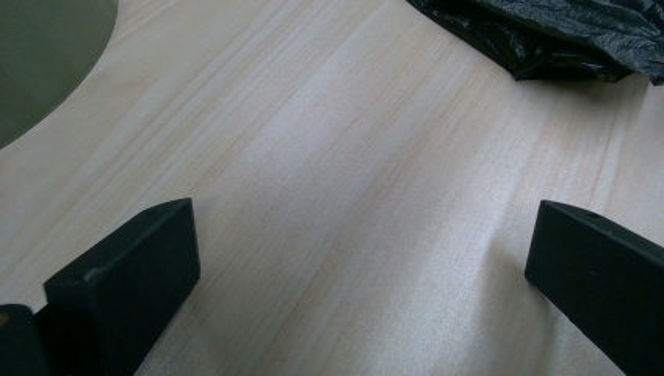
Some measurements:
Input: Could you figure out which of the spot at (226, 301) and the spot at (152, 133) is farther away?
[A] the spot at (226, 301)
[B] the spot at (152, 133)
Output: B
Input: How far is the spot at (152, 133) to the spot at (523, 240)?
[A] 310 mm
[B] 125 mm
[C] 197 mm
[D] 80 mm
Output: B
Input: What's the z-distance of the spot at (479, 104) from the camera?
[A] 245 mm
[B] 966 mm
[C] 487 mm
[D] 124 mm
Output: D
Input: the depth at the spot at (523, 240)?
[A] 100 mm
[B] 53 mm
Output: A
